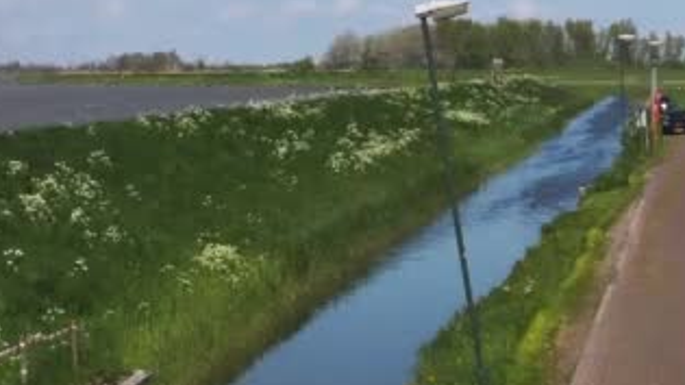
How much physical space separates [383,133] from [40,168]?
122 ft

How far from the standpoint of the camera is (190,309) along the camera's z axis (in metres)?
28.5

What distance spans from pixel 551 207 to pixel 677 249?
62.8ft

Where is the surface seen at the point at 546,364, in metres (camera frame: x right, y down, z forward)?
(2.67, 2.25, 21.87)

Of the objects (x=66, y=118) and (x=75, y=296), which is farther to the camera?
(x=66, y=118)

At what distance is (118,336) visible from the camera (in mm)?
25404

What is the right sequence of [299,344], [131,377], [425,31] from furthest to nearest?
1. [299,344]
2. [131,377]
3. [425,31]

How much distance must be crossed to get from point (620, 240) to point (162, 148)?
15650 mm

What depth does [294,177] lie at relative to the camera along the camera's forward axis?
5183cm

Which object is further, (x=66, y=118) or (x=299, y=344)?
(x=66, y=118)

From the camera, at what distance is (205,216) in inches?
1556

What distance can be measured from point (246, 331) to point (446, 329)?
16.2 ft

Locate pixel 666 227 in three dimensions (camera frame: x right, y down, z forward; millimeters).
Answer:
(7780, 830, 40122)

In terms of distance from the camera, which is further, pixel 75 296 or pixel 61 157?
pixel 61 157

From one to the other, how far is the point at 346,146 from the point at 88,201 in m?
28.4

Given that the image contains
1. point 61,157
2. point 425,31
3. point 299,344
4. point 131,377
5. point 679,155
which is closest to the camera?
point 425,31

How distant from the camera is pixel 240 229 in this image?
128 feet

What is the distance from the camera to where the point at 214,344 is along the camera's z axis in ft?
88.9

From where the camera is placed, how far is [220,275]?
3196 cm

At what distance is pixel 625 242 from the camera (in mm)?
36570

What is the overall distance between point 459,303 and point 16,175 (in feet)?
30.8

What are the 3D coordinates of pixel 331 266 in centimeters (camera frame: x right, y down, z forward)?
(-24, 167, 3801)

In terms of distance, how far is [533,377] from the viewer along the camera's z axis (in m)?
20.8
